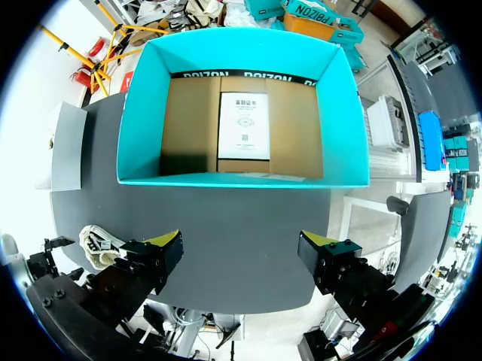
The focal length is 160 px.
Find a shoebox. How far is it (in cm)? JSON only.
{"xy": [147, 98], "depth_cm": 25.0}
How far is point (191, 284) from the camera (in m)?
0.351
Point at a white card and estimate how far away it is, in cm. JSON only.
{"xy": [244, 125], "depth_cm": 34.7}
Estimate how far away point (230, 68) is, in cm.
30.8
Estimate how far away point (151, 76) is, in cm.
23.9
